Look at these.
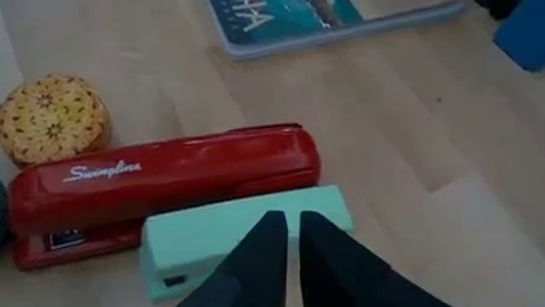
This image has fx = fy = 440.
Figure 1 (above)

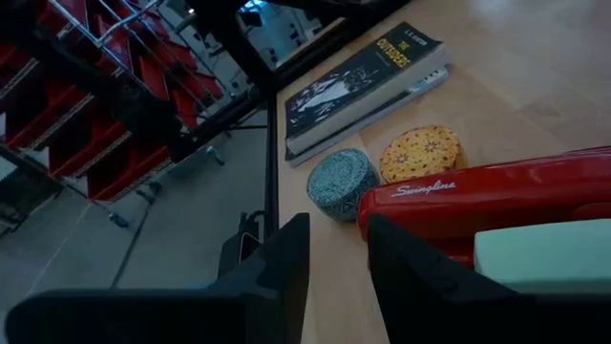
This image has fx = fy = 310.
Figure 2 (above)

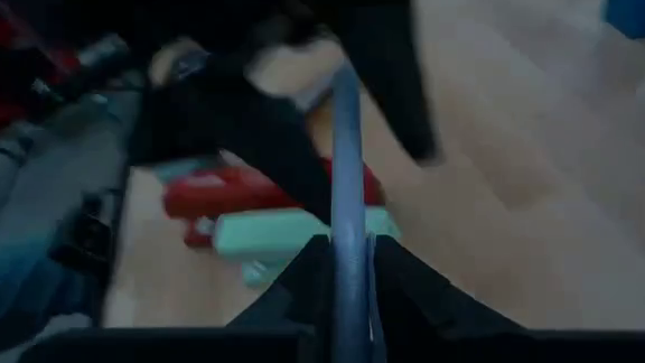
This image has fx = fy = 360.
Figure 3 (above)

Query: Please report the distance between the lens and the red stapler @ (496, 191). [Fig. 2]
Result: 157 millimeters.
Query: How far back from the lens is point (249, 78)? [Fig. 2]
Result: 600 millimeters.
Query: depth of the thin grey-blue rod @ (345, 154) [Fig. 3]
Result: 124 millimeters.
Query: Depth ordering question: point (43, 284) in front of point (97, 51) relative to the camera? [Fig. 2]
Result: No.
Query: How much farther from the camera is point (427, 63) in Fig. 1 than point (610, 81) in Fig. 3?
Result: 104 millimeters.
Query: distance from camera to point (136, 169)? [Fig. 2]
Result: 2396 millimeters.
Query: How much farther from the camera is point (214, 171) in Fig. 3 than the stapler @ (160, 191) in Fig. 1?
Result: 52 millimeters.
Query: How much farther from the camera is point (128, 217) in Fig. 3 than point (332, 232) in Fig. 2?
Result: 109 millimeters.
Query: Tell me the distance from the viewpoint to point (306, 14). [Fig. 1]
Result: 364 millimeters.
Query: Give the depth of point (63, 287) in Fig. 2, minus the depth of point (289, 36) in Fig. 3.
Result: 2343 millimeters.
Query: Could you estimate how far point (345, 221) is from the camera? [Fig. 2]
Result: 287 millimeters.
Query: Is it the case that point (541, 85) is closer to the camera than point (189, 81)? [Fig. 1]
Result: No.
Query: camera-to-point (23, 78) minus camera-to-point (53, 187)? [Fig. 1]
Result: 91 millimeters.
